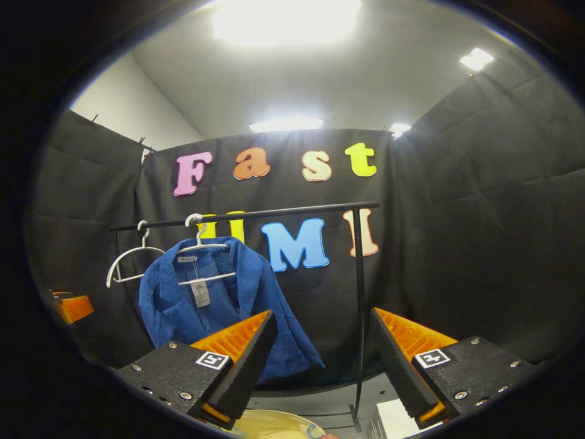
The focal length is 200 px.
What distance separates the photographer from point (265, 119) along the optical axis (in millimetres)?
2622

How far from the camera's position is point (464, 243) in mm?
543

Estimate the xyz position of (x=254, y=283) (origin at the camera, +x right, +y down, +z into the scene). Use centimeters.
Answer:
(-10.5, 18.9, 48.1)

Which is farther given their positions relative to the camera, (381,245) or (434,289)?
(381,245)

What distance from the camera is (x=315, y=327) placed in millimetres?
994

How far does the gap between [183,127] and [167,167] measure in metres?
1.819

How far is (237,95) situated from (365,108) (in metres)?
1.785

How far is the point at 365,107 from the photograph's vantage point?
2.202 meters

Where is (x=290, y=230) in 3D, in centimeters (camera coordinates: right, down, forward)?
(-1.0, 6.9, 111.4)

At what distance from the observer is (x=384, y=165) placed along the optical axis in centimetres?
114.4

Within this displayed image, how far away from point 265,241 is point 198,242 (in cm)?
63.8

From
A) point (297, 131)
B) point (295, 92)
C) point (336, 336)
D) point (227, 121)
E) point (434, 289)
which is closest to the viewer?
point (434, 289)

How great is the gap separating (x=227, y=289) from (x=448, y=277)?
86.4 cm

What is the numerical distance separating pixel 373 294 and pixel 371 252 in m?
0.291

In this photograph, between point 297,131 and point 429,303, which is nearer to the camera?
point 429,303

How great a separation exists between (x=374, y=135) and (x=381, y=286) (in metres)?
1.173

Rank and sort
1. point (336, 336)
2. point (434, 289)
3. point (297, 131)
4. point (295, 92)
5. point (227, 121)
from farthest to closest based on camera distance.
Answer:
point (227, 121), point (295, 92), point (297, 131), point (336, 336), point (434, 289)

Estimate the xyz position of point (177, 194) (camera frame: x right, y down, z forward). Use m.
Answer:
(-0.781, -0.187, 1.133)

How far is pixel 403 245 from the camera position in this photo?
994mm

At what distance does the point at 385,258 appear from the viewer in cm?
102.6

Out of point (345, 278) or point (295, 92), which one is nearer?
point (345, 278)

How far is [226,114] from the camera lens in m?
2.444

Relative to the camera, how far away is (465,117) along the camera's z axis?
1.516 feet
